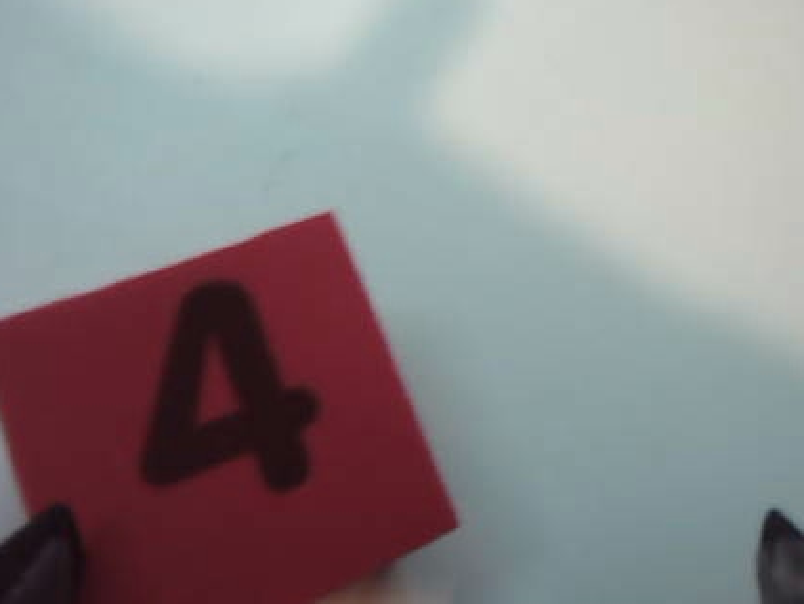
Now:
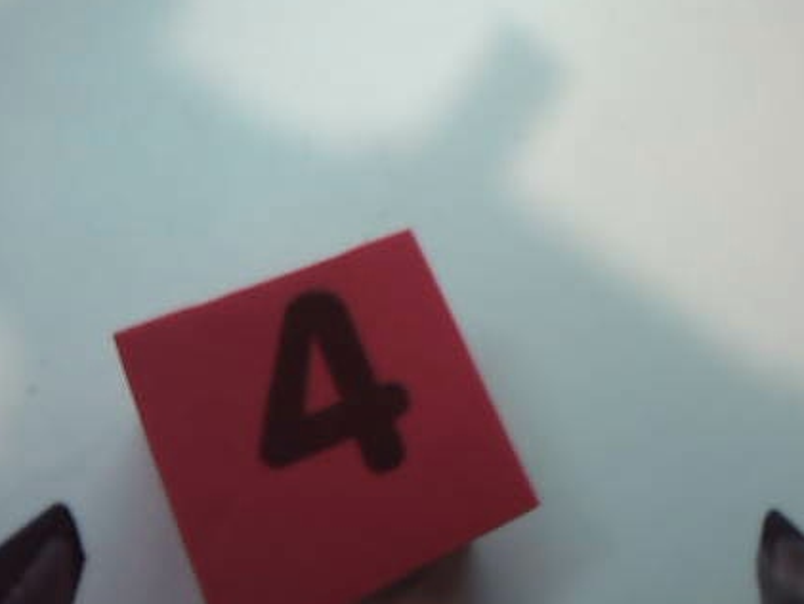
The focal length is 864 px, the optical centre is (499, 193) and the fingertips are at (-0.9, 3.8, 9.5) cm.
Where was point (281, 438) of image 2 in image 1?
[168, 454]
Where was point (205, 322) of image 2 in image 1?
[83, 317]
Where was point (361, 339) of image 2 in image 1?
[263, 334]
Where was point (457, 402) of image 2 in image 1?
[372, 403]
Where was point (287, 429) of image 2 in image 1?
[175, 443]
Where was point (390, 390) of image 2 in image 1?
[297, 397]
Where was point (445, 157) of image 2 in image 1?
[358, 104]
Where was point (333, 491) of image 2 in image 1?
[226, 514]
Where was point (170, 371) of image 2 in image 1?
[41, 375]
